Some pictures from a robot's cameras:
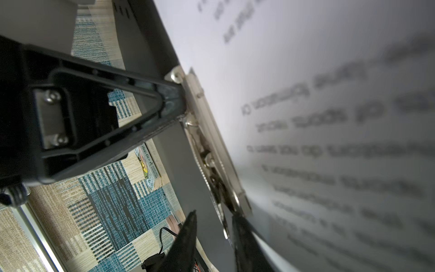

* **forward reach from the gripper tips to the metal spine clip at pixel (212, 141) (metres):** 0.014
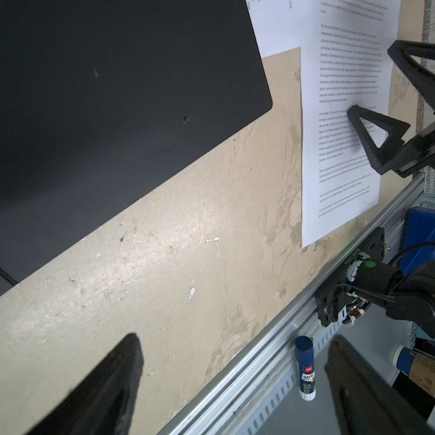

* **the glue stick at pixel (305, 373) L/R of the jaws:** right
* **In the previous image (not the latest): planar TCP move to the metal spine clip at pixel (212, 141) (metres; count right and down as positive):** -0.001, -0.045
